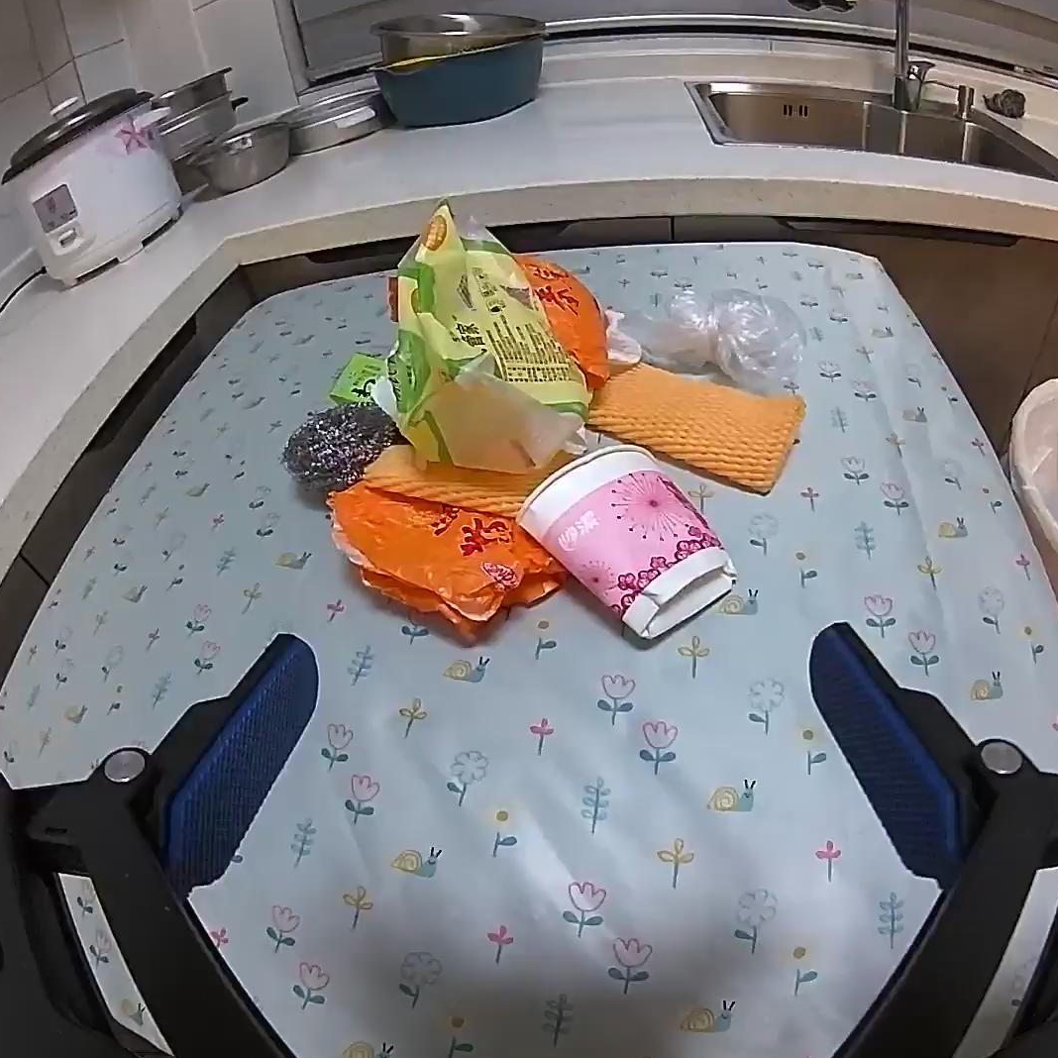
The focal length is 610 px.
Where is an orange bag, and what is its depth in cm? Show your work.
Location: (439, 551)
Edges: (333, 538), (555, 591)
Size in the image = sqrt((555 - 333)^2 + (591 - 538)^2) = 228 px
Physical size ≈ 11.9 cm
Depth = focal length * physical size / size in the image = 610 * 11.9 / 228 = 31.8 cm
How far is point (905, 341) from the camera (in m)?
0.418
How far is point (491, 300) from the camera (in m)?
0.340
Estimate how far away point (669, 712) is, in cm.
25.0
